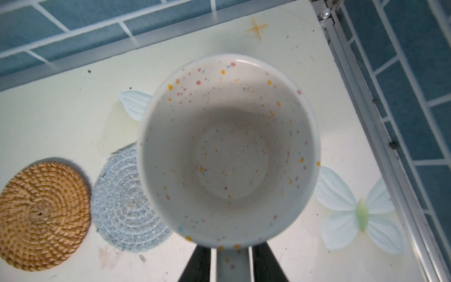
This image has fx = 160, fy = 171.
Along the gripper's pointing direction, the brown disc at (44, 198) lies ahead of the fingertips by 7.6 cm.
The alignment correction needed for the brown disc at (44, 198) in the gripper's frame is 20.6 cm to the left and 4.0 cm down.
